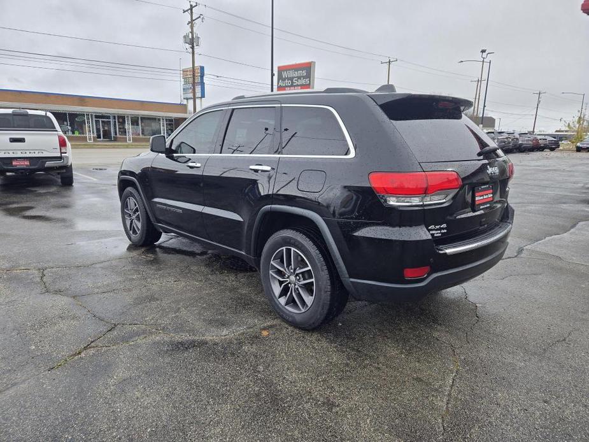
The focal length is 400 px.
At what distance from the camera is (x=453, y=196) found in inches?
102

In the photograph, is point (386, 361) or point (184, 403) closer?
point (184, 403)

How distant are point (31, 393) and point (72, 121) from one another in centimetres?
4531

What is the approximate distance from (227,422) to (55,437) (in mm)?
851

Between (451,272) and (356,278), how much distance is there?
63cm

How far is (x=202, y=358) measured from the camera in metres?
2.70

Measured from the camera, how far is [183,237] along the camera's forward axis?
4449mm

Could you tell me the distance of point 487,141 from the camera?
10.8ft

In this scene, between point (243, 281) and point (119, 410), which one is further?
point (243, 281)

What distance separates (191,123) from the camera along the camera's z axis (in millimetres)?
4387

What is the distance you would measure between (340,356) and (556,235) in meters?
5.06

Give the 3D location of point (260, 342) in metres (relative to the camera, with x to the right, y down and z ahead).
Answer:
(-0.25, 0.89, 2.92)

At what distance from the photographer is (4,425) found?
2.07m

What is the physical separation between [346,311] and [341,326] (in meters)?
0.28

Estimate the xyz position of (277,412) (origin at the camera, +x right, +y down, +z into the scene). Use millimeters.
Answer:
(-92, 1061, 2213)

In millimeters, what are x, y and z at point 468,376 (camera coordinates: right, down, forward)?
(1115, 991, 2551)

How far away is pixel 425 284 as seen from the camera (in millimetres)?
2576

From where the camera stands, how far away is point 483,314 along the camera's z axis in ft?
11.2

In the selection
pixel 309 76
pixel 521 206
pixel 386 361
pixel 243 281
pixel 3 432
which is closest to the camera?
pixel 3 432

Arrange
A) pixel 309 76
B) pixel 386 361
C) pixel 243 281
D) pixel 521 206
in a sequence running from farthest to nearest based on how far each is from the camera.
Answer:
pixel 309 76
pixel 521 206
pixel 243 281
pixel 386 361

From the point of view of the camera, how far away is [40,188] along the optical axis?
10.4 m

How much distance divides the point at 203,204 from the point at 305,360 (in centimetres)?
193

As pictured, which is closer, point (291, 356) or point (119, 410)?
point (119, 410)
